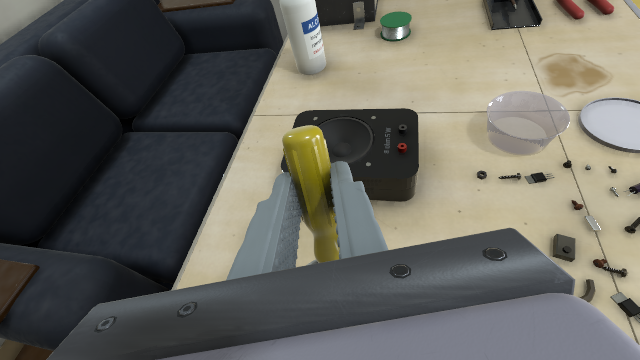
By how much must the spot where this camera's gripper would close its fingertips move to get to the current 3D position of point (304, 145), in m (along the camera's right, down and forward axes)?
(-0.005, -0.021, -0.030)

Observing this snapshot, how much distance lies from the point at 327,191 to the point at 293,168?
2.3 cm

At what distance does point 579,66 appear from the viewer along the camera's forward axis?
0.41 m

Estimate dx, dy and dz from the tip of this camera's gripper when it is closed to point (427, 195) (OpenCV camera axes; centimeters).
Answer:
(12.3, 1.4, 14.5)

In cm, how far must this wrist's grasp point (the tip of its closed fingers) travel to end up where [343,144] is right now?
17.9

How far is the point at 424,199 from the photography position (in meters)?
0.33

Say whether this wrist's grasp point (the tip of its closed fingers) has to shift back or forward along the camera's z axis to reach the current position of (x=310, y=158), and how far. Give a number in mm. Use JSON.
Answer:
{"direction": "back", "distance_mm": 27}

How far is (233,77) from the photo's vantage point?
153.1 cm

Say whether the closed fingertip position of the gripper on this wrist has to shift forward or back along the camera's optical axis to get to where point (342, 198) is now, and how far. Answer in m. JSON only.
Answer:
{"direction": "back", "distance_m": 0.055}

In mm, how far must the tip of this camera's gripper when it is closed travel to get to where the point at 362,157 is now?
148

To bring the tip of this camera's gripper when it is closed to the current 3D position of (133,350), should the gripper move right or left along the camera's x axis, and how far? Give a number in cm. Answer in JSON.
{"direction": "left", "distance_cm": 3.6}

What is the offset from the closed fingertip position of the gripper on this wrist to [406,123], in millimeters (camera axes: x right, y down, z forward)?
(102, -68, 154)

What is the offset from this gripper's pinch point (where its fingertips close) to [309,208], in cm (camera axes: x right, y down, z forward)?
(-0.3, 1.3, -1.5)

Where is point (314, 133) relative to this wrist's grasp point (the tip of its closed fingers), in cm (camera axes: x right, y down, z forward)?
(0.0, -2.8, -2.8)

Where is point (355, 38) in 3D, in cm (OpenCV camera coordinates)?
(6.6, -26.5, 55.5)

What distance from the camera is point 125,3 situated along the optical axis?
1387 mm

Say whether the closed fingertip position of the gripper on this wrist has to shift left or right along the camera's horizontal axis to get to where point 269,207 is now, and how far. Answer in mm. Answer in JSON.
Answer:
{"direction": "left", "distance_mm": 21}

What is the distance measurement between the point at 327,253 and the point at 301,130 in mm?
77

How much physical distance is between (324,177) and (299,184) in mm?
15

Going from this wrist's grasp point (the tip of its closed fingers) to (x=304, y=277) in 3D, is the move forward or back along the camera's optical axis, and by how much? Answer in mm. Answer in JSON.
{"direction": "back", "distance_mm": 114}
